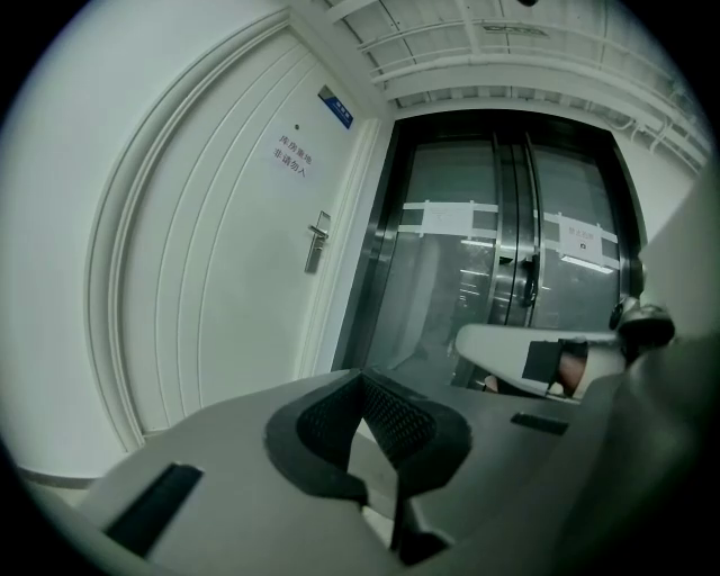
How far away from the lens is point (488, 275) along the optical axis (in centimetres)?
85.2

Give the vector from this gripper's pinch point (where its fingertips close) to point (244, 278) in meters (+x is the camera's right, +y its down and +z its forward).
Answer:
(-0.483, -0.082, 0.513)

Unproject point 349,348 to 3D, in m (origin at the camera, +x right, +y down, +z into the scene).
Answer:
(-0.077, 0.452, 1.175)

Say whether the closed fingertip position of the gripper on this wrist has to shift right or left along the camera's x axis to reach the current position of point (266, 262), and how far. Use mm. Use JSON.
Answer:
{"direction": "left", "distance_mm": 421}

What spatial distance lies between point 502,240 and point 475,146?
2.757ft

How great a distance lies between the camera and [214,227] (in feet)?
1.60

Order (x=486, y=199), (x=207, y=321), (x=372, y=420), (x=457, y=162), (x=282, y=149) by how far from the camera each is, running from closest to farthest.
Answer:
1. (x=372, y=420)
2. (x=207, y=321)
3. (x=282, y=149)
4. (x=486, y=199)
5. (x=457, y=162)

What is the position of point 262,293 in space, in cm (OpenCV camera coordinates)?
(-43.5, 3.4, 69.9)

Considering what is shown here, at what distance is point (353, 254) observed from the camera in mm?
1130

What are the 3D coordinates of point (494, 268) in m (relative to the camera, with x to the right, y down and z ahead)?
(0.741, -0.094, 0.793)

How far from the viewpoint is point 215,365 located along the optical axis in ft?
1.81

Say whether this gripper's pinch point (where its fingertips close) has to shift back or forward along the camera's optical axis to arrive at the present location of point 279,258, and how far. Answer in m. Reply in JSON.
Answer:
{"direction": "forward", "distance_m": 0.627}

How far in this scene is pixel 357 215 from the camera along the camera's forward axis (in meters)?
1.07

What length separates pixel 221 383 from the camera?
22.54 inches

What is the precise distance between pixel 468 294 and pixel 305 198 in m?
1.04

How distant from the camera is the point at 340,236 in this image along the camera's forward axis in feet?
3.19

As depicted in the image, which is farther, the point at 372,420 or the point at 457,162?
the point at 457,162

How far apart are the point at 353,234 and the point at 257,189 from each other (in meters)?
0.64

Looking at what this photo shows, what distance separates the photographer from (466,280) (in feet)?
3.02

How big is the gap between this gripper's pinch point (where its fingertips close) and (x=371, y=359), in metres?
1.16

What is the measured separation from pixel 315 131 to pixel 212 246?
30.46 inches

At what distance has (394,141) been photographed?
119.5cm

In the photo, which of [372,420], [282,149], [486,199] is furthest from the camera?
[486,199]

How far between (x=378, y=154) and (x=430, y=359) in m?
1.52

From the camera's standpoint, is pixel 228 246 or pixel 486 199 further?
pixel 486 199

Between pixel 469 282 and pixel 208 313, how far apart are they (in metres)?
1.30

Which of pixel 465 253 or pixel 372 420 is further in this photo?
pixel 465 253
